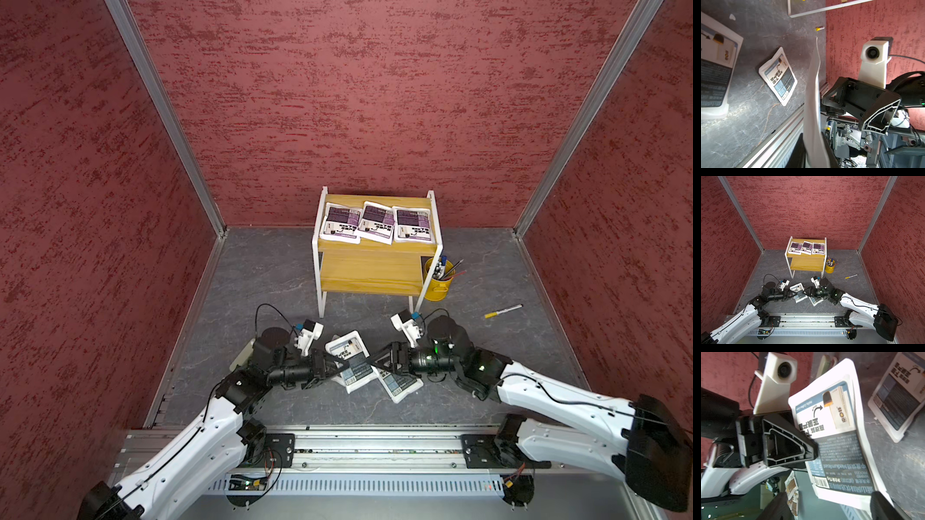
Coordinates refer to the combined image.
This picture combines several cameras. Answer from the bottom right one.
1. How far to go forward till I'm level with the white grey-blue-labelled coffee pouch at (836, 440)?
4.4 cm.
